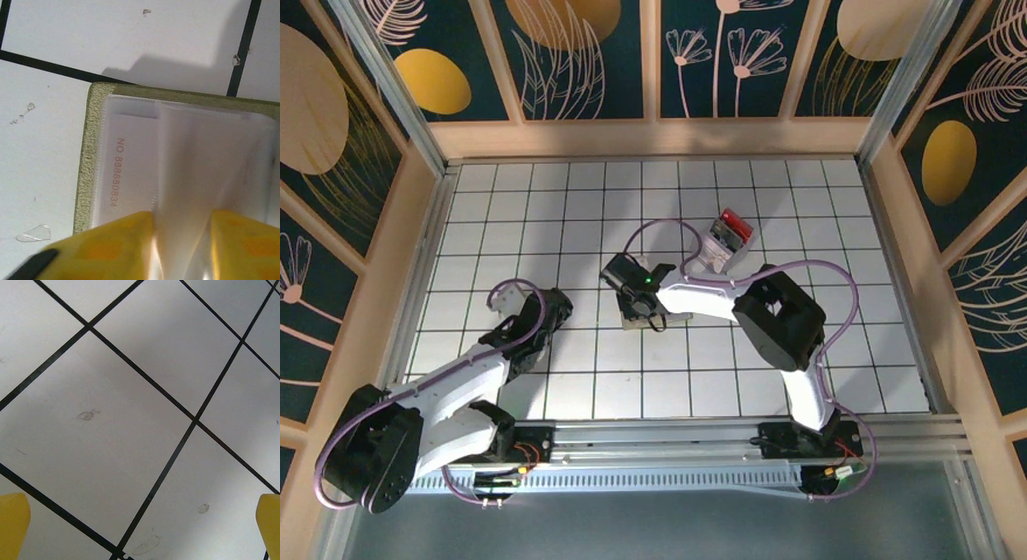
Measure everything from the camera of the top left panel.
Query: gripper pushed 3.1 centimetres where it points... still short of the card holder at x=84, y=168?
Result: No.
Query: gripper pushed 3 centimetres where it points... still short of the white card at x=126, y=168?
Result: No.
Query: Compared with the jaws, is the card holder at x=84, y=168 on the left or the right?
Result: I'm going with left.
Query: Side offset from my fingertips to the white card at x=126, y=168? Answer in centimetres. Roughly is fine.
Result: Something like 2 centimetres to the left.
